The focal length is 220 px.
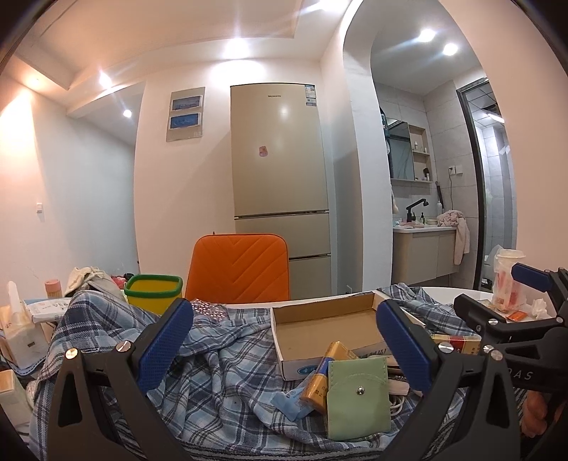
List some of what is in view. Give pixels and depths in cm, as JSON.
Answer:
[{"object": "green snap pouch", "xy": [357, 397], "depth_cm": 17.5}, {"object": "blue plaid shirt", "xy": [220, 358], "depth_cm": 30.4}, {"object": "open cardboard box", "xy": [327, 326], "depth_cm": 41.0}]

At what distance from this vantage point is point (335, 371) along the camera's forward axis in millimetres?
202

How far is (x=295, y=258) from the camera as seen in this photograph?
1.208 meters

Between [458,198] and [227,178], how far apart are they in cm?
214.4

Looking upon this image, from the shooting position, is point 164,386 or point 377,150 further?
point 377,150

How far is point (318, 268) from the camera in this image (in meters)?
1.228

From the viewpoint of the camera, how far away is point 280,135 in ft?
3.732

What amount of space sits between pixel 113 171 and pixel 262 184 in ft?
9.268

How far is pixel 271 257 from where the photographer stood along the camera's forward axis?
625 mm

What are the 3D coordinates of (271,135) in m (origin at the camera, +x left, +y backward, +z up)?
(0.063, -1.131, 0.564)

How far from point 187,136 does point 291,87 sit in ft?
3.089

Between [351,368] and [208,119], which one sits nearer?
[351,368]

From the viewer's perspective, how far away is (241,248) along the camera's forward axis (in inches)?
26.20

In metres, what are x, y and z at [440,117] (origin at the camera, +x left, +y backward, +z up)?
(-1.675, -1.613, 1.272)

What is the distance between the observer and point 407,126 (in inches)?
67.49

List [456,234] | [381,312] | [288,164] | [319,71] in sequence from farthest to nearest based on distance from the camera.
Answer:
[319,71], [456,234], [288,164], [381,312]

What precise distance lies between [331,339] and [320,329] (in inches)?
1.73

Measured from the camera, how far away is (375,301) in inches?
17.69
